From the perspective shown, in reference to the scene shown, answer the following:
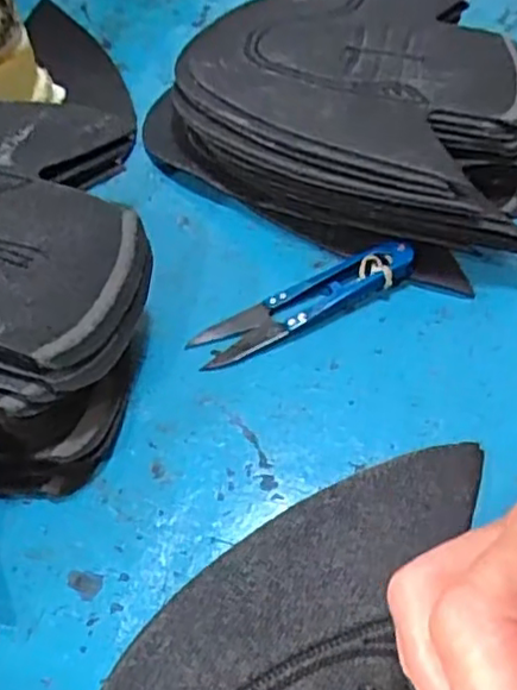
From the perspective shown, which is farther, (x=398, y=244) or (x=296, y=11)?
(x=296, y=11)

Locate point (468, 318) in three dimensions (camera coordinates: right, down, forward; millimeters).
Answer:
(93, -11, 323)

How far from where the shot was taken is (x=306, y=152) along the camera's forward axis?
1.097ft

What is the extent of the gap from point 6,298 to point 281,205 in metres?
0.144

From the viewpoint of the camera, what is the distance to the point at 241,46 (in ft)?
1.290

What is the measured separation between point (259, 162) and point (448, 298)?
107 mm

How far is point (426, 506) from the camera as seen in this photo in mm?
254

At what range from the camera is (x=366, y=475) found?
0.260 m

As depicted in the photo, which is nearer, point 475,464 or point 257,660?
point 257,660

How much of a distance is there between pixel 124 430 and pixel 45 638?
80 millimetres

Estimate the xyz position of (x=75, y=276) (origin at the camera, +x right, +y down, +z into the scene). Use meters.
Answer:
(-0.066, -0.024, 0.275)

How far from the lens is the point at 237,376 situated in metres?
0.301

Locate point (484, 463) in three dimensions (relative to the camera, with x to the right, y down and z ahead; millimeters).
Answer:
(85, 45, 271)

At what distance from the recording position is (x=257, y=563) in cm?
24.0

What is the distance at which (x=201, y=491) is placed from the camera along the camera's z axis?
0.266 m

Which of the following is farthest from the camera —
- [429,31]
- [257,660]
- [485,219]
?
[429,31]

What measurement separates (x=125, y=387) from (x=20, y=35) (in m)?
0.206

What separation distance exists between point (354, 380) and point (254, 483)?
6.2 centimetres

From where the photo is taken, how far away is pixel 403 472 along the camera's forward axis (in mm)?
262

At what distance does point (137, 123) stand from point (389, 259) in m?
0.169

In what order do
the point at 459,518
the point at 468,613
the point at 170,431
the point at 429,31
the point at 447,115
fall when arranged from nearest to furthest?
the point at 468,613 < the point at 459,518 < the point at 170,431 < the point at 447,115 < the point at 429,31

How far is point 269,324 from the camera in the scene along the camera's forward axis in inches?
12.41

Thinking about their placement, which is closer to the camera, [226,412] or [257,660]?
[257,660]
